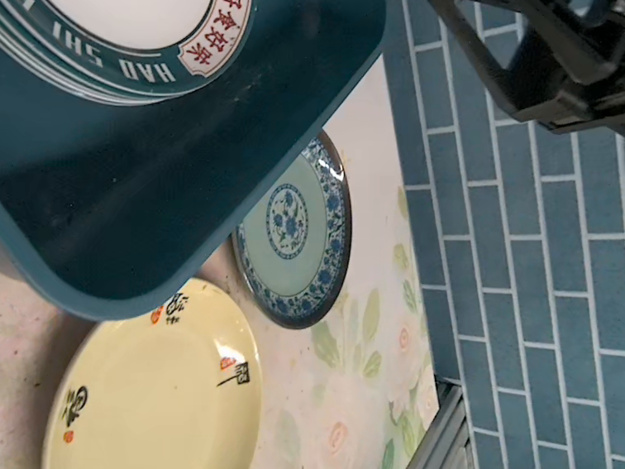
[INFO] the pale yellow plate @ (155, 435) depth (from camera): 330 mm
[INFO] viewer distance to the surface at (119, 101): 272 mm
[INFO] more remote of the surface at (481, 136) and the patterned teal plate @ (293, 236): The surface at (481, 136)
